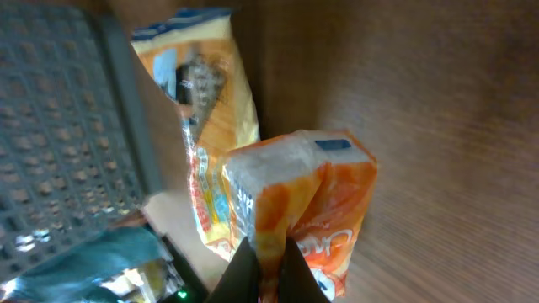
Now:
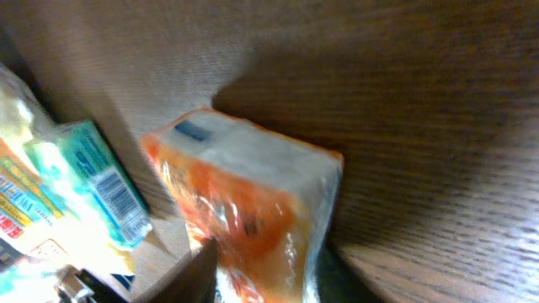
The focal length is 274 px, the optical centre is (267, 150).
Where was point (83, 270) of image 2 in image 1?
[168, 234]
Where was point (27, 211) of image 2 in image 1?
[220, 209]
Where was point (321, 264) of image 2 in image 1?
on the gripper
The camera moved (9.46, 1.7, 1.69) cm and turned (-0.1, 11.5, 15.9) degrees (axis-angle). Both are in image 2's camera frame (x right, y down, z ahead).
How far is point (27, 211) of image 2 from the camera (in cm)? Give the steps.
Match in image 1: (220, 209)
Lens distortion: small
With the camera's turn undone = (220, 209) rotated by (0.1, -11.5, -15.9) degrees = (181, 230)
Parallax in x = 181 - 27 = 154 px
Pixels from centre = 181 - 267 = -86 px
Depth = (focal length × move right - pixels from centre × move ahead) / parallax = (274 × 9.46 - (-86) × 1.69) / 154 = (2592.04 - (-145.34)) / 154 = 2737.38 / 154 = 17.8 cm
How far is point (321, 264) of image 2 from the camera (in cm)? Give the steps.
Match in image 1: it moves with the camera, so can't triangulate
Depth ≈ 7.7 cm
